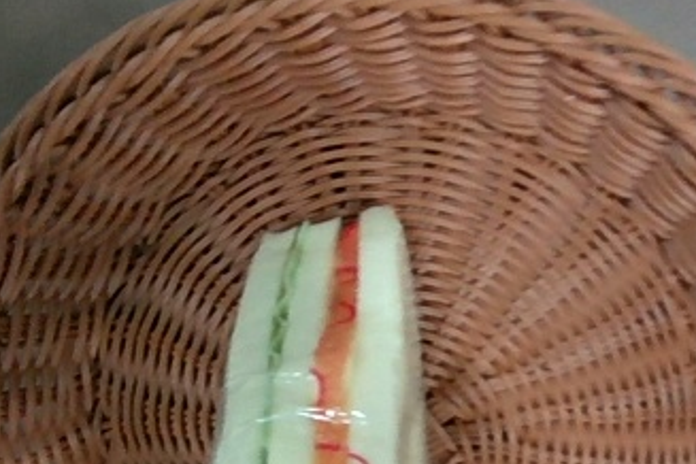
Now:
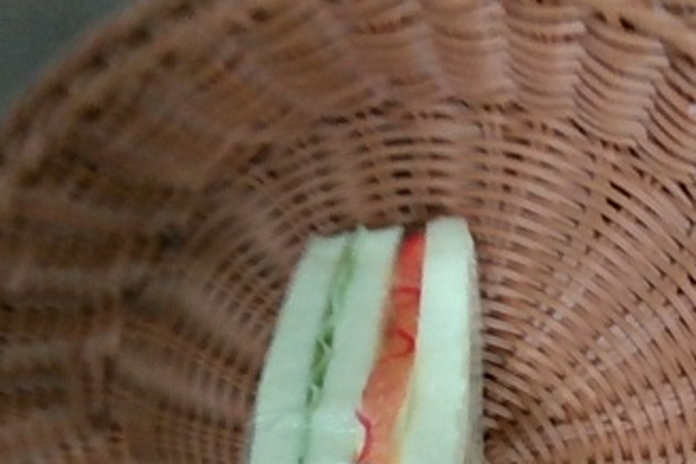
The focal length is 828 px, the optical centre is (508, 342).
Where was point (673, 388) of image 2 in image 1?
[585, 339]
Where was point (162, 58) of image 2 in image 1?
[123, 90]
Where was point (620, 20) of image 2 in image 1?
[501, 29]
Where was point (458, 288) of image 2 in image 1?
[390, 262]
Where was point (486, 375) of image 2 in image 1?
[423, 341]
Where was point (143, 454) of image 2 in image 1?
[132, 440]
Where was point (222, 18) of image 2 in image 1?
[171, 53]
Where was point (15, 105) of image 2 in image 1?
[2, 139]
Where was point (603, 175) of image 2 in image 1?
[508, 162]
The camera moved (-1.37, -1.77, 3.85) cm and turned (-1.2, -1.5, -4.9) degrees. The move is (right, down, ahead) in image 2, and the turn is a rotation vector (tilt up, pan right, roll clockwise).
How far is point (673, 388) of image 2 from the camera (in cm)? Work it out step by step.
In image 1: (585, 339)
Lens distortion: small
With the camera's turn undone = (585, 339) rotated by (1.2, 1.5, 4.9) degrees = (608, 329)
Shift in x = 608 − 673 = -65 px
Pixels from centre = 608 − 508 = 100 px
Depth = (focal length × move right − pixels from centre × move ahead) / shift = (828 × (-1.37) − 100 × 3.85) / (-65) = (-1134.36 − 385) / (-65) = -1519.36 / (-65) = 23.4 cm
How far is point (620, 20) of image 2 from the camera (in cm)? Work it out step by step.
In image 1: (501, 29)
Lens distortion: small
With the camera's turn undone = (501, 29) rotated by (1.2, 1.5, 4.9) degrees = (550, 10)
Shift in x = 550 − 620 = -70 px
Pixels from centre = 550 − 508 = 42 px
Depth = (focal length × move right − pixels from centre × move ahead) / shift = (828 × (-1.37) − 42 × 3.85) / (-70) = (-1134.36 − 161.7) / (-70) = -1296.06 / (-70) = 18.5 cm
